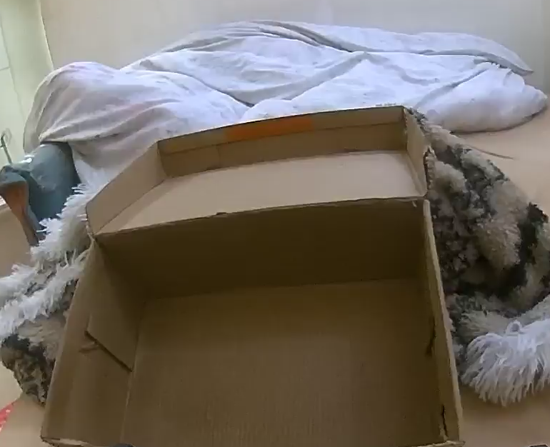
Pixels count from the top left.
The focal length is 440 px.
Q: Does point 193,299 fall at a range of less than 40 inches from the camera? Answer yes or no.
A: Yes.
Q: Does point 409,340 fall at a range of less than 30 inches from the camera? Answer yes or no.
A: Yes.
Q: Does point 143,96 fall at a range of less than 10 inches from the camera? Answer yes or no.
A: No.
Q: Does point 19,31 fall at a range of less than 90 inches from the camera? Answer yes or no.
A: No.
